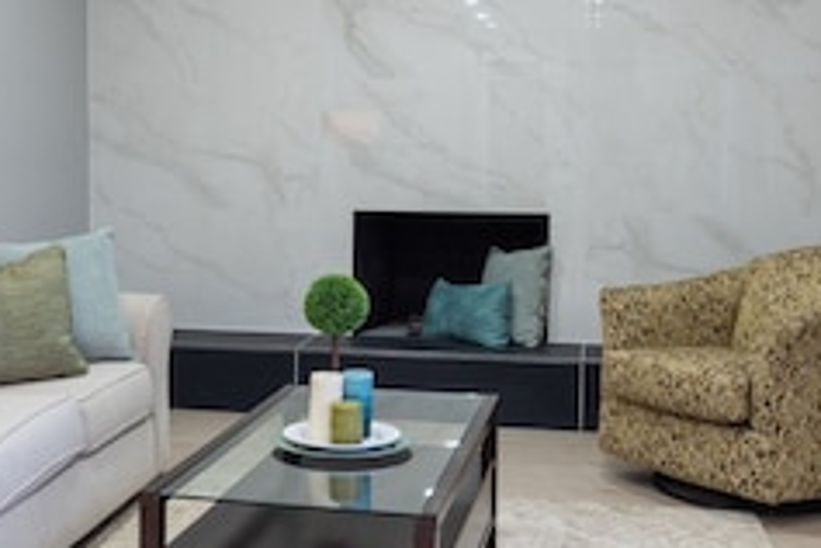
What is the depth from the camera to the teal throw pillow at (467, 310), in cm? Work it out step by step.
Edge pixels: (422, 315), (512, 315)
Actual span parallel to the image plane: about 37.7 cm
Apparent span = 512 - 422 = 90 px
Focal length: about 1410 px
Depth = focal length * actual span / apparent span = 1410 * 37.7 / 90 = 590.6 cm
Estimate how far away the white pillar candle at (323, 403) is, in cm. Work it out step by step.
Edge pixels: (327, 370), (321, 445)
Actual span parallel to the image plane: about 17.5 cm
Apparent span = sqrt((327 - 321)^2 + (445 - 370)^2) = 75 px
Depth = focal length * actual span / apparent span = 1410 * 17.5 / 75 = 329.0 cm
